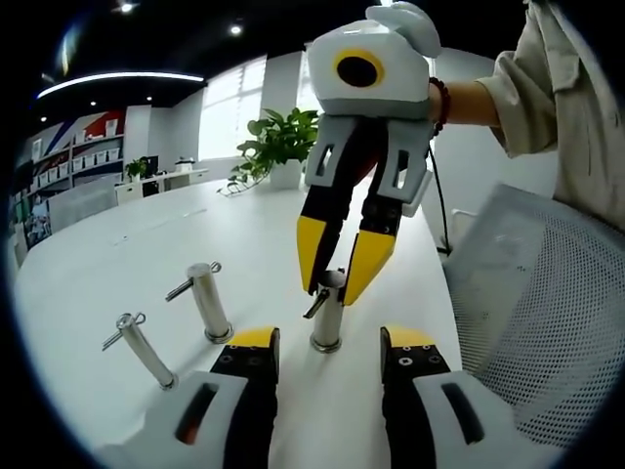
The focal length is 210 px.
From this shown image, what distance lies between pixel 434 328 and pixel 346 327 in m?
0.086

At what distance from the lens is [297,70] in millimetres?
2144

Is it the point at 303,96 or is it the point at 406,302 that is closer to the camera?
the point at 406,302

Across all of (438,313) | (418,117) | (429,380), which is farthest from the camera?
(438,313)

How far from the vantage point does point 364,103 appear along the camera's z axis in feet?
0.363

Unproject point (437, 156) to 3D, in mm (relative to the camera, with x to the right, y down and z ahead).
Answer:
(1229, -907, 1945)

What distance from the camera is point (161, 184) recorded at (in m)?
2.898

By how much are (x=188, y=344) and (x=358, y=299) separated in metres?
0.171

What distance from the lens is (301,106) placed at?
2.356 m

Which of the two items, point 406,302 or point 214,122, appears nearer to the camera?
point 406,302

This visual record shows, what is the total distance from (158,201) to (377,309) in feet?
2.779

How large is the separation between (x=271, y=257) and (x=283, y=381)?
18.9 centimetres

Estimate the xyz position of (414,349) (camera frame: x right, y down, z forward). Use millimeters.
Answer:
(40, 51, 79)

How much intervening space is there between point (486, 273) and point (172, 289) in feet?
1.245

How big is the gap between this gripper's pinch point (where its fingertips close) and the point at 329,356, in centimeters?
4.0

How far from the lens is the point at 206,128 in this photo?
3.131 metres

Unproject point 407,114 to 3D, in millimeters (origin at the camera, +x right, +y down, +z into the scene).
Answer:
(52, -79, 109)

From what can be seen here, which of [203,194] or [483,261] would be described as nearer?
[483,261]

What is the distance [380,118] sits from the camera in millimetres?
123

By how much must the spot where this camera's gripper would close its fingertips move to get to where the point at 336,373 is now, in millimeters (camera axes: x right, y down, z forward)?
(3, 38, 10)

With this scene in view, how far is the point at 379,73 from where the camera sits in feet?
0.272

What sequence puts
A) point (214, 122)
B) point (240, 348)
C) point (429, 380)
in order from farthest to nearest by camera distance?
point (214, 122)
point (240, 348)
point (429, 380)

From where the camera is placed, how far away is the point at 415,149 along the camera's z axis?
111 millimetres

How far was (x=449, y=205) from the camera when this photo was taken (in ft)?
6.705

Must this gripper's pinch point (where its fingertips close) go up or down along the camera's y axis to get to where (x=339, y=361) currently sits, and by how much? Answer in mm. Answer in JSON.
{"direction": "down", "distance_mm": 34}

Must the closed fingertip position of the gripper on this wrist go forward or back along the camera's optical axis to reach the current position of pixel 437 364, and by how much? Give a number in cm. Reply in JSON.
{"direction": "back", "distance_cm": 5.1}

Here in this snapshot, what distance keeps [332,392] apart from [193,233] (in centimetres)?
36.8
